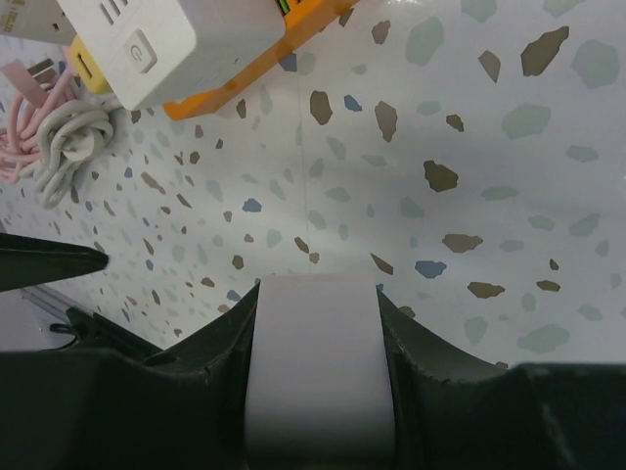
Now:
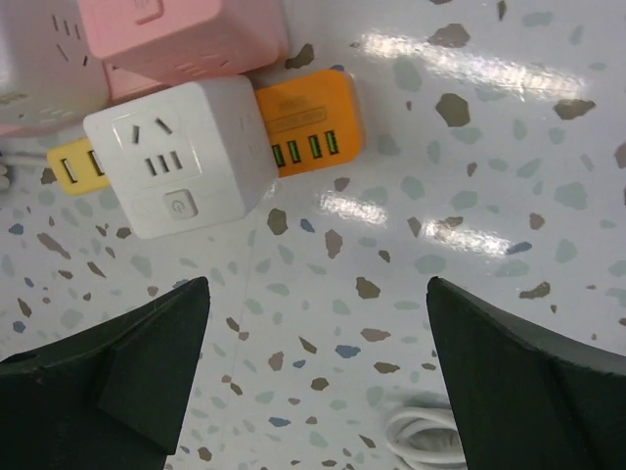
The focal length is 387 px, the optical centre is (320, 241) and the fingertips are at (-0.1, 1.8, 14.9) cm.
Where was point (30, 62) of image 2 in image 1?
out of view
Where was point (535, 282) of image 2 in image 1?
out of view
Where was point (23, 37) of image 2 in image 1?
out of view
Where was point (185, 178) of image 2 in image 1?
[134, 14]
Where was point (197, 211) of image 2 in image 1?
[155, 56]
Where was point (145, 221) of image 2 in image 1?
[124, 86]
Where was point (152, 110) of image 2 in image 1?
out of view
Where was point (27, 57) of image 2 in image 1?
out of view
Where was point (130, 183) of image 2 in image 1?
[101, 43]
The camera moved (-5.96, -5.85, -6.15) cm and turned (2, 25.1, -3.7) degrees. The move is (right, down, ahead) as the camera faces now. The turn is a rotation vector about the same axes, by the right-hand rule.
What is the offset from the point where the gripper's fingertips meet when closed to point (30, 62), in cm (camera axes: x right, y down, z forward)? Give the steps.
Match in image 1: out of view, so can't triangulate
Depth ≈ 16.6 cm
Right of the camera ≈ -12.7 cm
Down from the camera ≈ -7.8 cm
Offset = (right, down, depth) − fingertips = (-12.7, -7.8, 16.6) − (-0.1, 1.8, 14.9) = (-12.6, -9.6, 1.7) cm
If I closed now, would that point be between the fingertips? no
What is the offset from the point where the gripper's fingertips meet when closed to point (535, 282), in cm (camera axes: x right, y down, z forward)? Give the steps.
Match in image 1: out of view, so can't triangulate
Depth ≈ 24.7 cm
Right of the camera ≈ 13.9 cm
Down from the camera ≈ 2.7 cm
Offset = (right, down, depth) − fingertips = (13.9, 2.7, 24.7) − (-0.1, 1.8, 14.9) = (14.0, 0.9, 9.8) cm
If I closed now, would that point be between the fingertips? no
